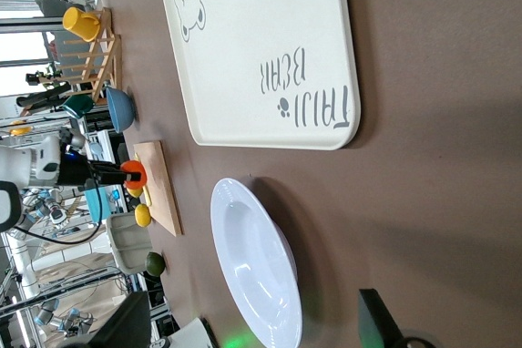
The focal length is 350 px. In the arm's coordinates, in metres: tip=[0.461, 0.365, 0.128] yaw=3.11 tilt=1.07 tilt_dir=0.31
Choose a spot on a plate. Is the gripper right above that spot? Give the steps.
Plate: pixel (256, 261)
Where the gripper would land: (434, 215)
Gap right in the picture ≈ -0.234 m
Gap up in the picture ≈ -0.190 m
Picture right, in the arm's axes = (cos(yaw), sin(yaw)) = (cos(3.11), sin(3.11)) = (-1.000, 0.032)
Picture up, in the arm's axes = (-sin(yaw), cos(yaw)) = (-0.032, -1.000)
Move = gap right × picture right + gap up × picture up = -0.234 × (-1.000, 0.032) + (-0.190) × (-0.032, -1.000) = (0.240, 0.183) m
Goal = tip + move = (0.461, 0.365) + (0.240, 0.183) = (0.701, 0.548) m
Distance to move = √(0.240² + 0.183²) = 0.302 m
Lined up (within 0.02 m)? 0.302 ≥ 0.02, so no
